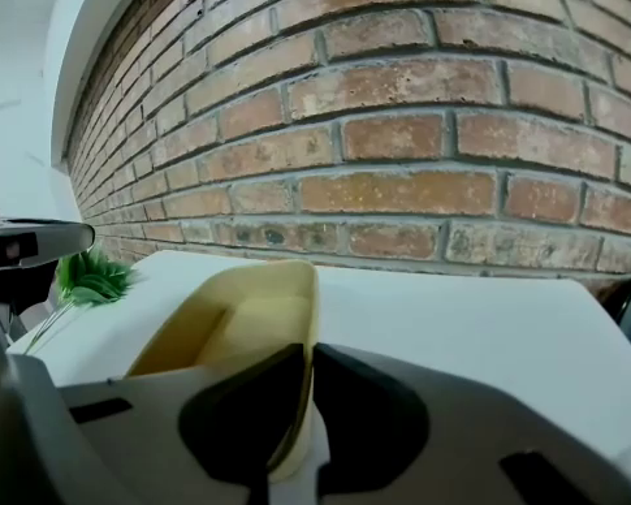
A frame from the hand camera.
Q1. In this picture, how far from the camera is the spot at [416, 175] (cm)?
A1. 18.4 centimetres.

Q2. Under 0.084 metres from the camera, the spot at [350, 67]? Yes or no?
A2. No.

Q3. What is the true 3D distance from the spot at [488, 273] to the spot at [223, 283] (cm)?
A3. 29.7 centimetres.

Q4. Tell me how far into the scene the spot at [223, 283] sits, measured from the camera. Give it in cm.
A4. 17.4 centimetres.

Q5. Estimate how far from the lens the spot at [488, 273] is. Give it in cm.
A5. 19.4 centimetres.

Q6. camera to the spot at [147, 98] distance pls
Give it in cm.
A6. 26.1 centimetres.

